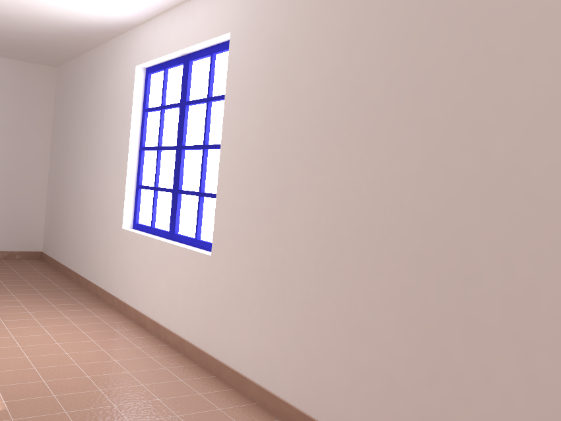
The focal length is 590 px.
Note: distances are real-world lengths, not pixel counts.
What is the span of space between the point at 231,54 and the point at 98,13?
1802 millimetres

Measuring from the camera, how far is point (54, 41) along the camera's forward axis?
6.07 meters

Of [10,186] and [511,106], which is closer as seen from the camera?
[511,106]

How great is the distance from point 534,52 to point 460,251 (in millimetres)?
732

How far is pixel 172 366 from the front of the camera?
3.72 m

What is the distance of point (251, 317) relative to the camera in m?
3.32

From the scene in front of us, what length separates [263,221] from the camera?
3266 mm

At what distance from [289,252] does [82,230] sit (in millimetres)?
3806

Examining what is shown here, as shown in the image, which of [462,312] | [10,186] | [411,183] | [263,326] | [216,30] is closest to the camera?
[462,312]

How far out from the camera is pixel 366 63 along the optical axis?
8.60 feet

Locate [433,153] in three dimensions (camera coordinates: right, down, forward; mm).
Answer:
(598, -222, 2267)

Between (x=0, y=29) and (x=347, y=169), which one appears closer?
(x=347, y=169)

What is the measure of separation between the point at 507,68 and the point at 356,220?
927 millimetres

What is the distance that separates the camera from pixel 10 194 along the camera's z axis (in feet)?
24.4

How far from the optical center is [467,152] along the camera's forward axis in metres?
2.13

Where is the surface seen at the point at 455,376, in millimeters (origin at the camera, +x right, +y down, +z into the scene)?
(638, 604, 2129)

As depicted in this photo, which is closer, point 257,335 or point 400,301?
point 400,301

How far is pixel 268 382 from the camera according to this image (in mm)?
3139

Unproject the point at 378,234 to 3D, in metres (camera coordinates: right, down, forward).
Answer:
(0.42, 0.10, 2.50)

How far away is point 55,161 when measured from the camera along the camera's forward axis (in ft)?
24.2

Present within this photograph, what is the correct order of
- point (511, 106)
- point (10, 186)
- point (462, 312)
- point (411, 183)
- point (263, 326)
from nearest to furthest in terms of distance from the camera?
point (511, 106), point (462, 312), point (411, 183), point (263, 326), point (10, 186)

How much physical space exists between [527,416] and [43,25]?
5222 mm

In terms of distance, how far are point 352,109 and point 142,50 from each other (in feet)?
9.65
